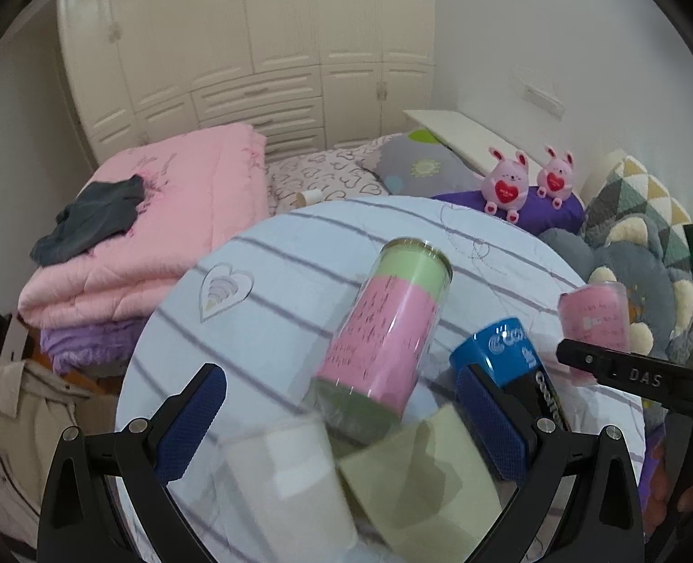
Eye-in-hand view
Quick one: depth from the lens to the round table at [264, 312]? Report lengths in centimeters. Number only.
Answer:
25.2
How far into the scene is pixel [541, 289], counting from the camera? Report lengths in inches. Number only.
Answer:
10.3
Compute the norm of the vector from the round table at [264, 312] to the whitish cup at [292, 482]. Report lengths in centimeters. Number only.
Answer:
16.2
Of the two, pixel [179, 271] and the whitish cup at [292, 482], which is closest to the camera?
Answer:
whitish cup at [292, 482]
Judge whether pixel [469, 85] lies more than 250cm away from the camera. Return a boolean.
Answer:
False
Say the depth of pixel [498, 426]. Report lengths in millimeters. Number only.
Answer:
72
